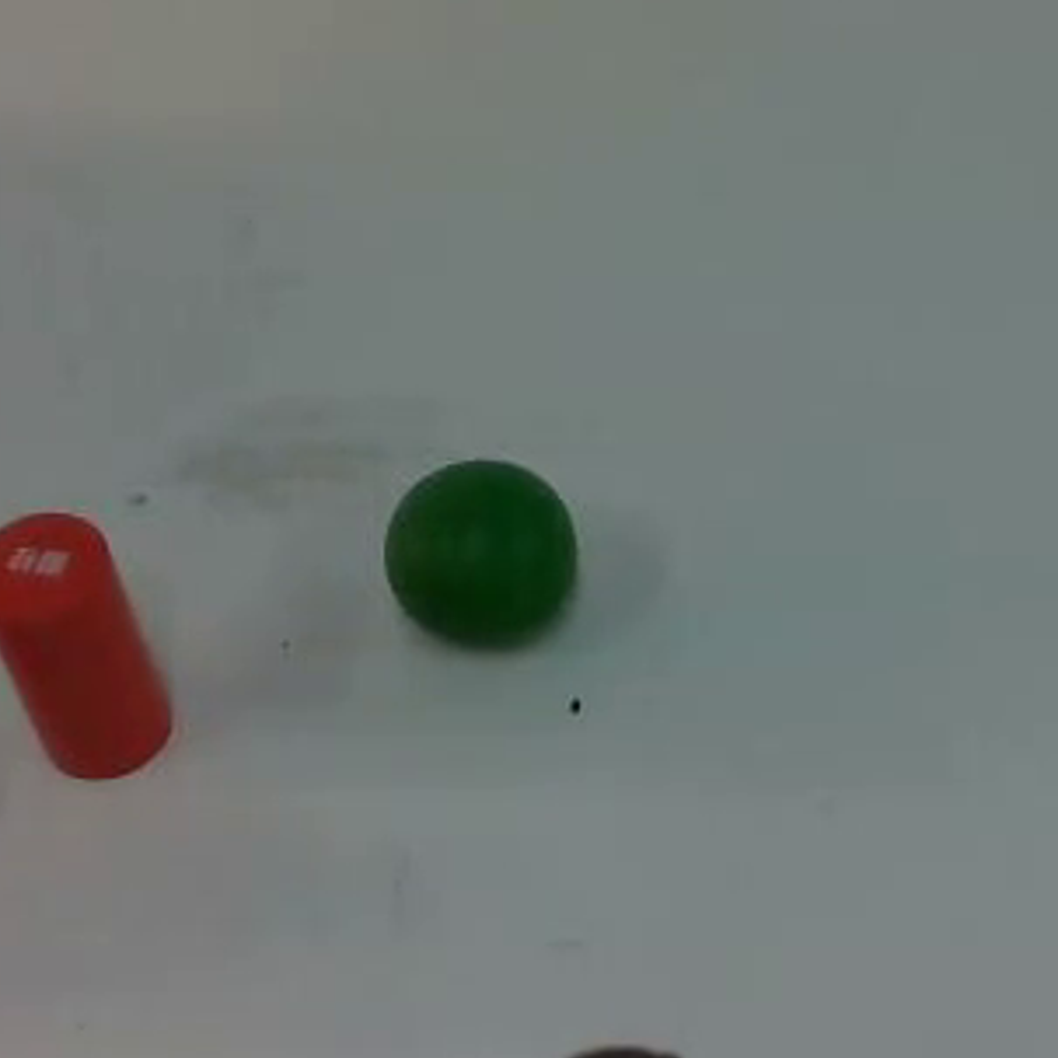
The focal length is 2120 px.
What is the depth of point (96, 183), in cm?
60.8
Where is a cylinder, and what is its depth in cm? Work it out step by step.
Pixel: (75, 654)
Edge pixels: (15, 521), (134, 767)
Span in the image = sqrt((134 - 15)^2 + (767 - 521)^2) = 273 px
Physical span: about 6.2 cm
Distance = focal length * physical span / span in the image = 2120 * 6.2 / 273 = 48.1 cm
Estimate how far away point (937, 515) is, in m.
0.524
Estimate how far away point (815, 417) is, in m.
0.547
